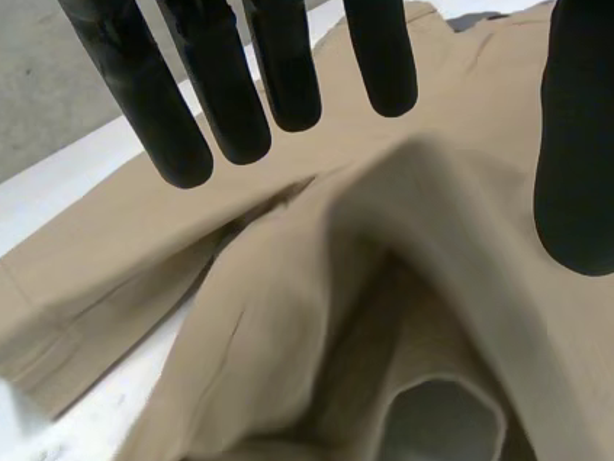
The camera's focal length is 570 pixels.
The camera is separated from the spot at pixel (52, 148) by 77.8cm.
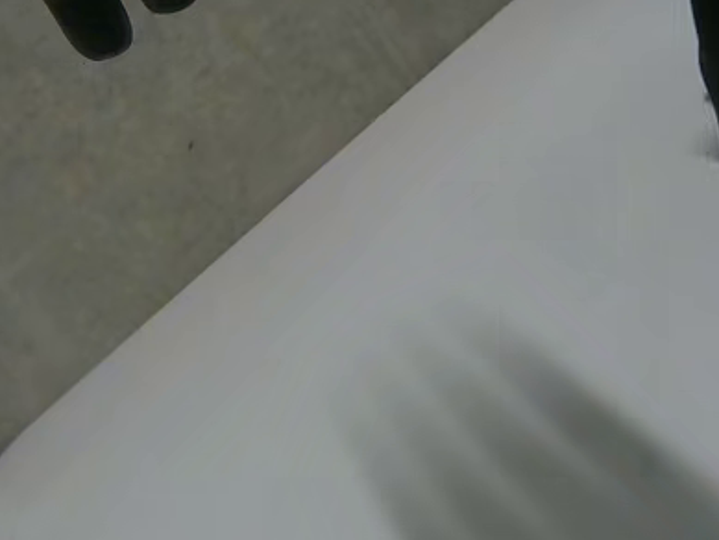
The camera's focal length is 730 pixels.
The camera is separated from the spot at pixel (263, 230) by 69.8cm.
